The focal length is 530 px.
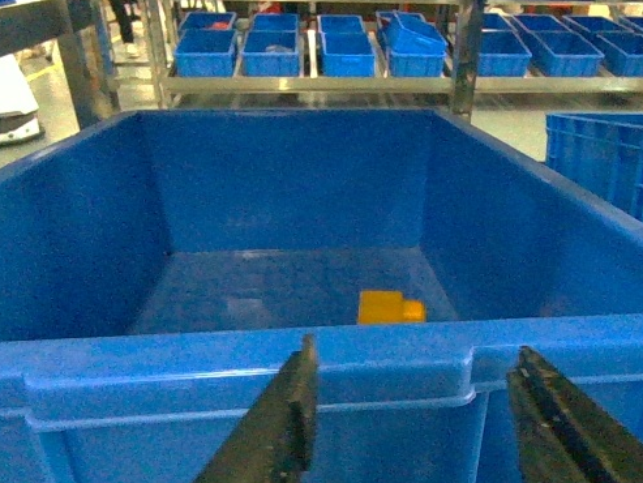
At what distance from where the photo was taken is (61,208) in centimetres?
39.5

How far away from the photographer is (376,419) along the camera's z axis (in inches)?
6.27

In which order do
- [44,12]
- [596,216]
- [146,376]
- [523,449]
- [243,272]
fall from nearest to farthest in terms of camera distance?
1. [523,449]
2. [146,376]
3. [596,216]
4. [243,272]
5. [44,12]

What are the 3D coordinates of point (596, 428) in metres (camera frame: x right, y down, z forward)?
(0.039, 0.027, 0.071)

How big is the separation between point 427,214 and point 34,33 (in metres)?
0.629

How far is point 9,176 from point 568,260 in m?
0.333

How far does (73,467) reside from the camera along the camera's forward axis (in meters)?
0.163

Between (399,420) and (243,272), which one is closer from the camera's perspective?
(399,420)

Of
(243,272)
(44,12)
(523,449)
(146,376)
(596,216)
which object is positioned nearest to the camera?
(523,449)

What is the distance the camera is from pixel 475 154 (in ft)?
1.466

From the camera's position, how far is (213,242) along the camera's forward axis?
0.641 meters

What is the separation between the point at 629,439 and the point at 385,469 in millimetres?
112

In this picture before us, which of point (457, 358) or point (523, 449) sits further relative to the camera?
point (457, 358)

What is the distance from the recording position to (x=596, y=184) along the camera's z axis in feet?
2.686

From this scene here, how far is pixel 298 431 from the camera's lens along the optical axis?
0.086 meters

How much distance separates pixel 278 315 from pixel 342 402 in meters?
0.367

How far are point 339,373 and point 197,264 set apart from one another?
0.494 metres

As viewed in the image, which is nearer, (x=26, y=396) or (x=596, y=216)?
(x=26, y=396)

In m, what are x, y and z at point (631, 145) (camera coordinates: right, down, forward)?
(0.438, -0.136, 0.711)

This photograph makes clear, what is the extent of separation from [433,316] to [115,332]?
28.6 centimetres

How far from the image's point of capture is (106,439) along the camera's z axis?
0.158 m

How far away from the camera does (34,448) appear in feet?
0.515

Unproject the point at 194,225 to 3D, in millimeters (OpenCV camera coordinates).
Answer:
(-147, -19, 635)
